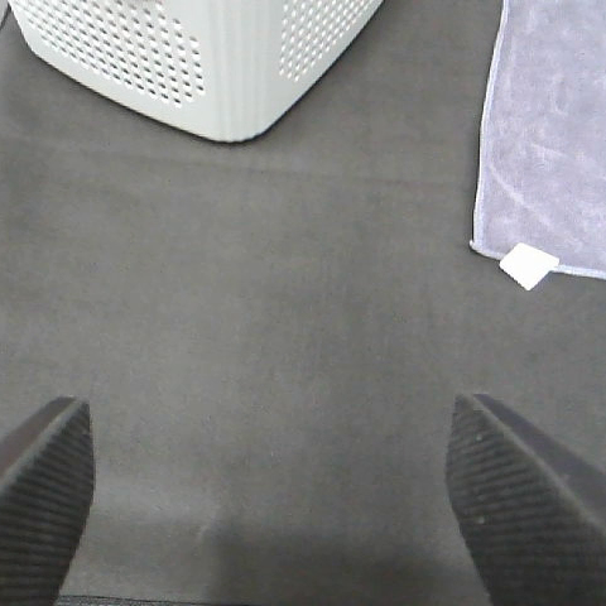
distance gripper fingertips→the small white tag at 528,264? 35.2 cm.
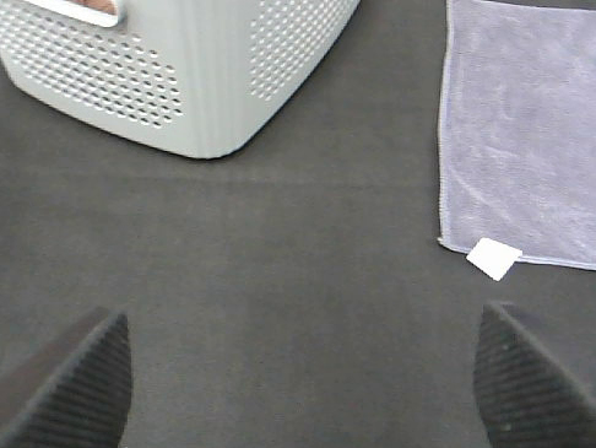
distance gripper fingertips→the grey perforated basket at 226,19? 30.2 cm.
